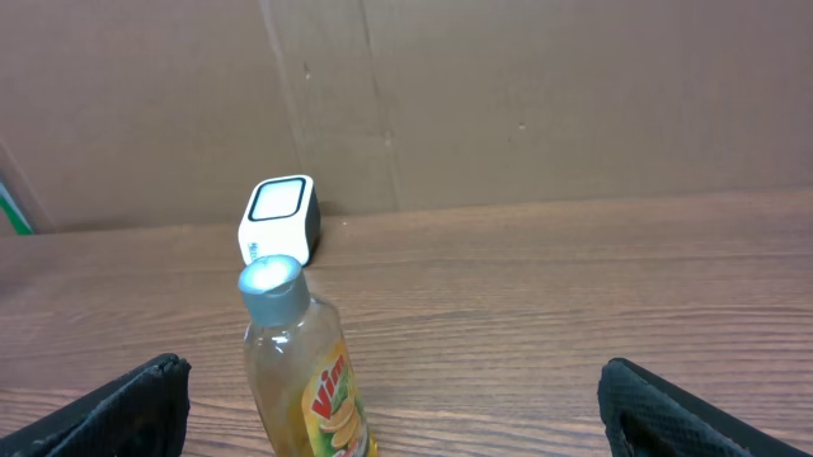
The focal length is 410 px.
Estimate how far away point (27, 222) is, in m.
0.860
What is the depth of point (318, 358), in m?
0.217
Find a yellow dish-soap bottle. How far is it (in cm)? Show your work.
Position in the image: (295, 348)
Edges: (247, 378), (346, 349)
Size in the image = sqrt((346 - 247)**2 + (378 - 349)**2) = 103 px
Physical size ~ 5.4 cm
Distance from the camera = focal length * physical size / size in the image = 410 * 5.4 / 103 = 21.5 cm
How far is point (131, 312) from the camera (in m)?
0.505
